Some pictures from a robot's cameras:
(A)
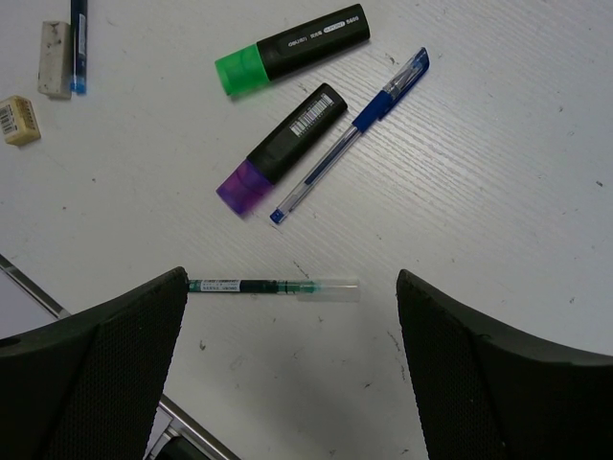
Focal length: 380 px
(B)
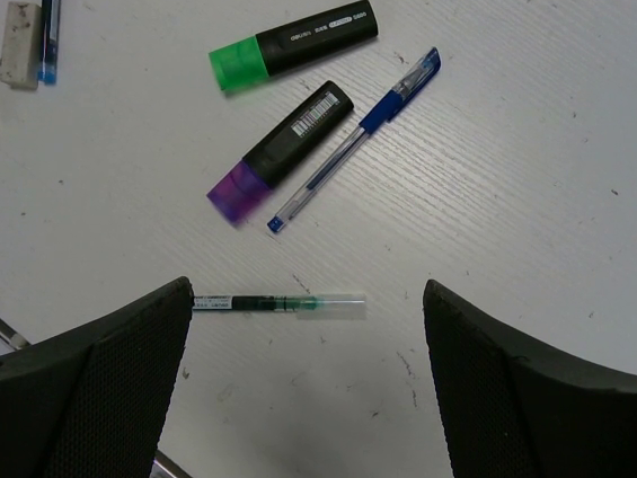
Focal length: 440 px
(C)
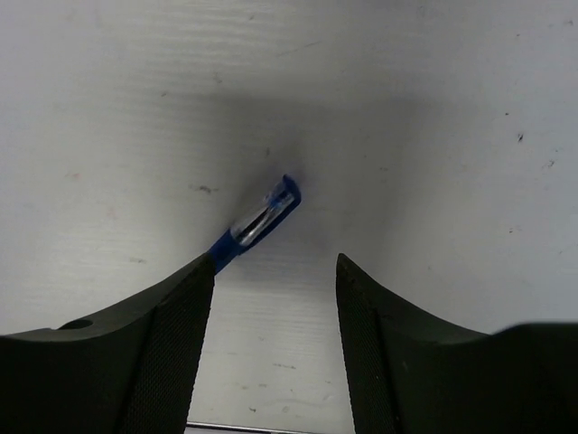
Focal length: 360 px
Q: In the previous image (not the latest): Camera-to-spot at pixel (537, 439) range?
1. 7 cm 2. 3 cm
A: 1.
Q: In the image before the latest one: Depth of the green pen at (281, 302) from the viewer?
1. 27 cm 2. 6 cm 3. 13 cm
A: 1.
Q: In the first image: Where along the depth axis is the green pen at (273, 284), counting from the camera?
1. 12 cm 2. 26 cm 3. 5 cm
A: 2.
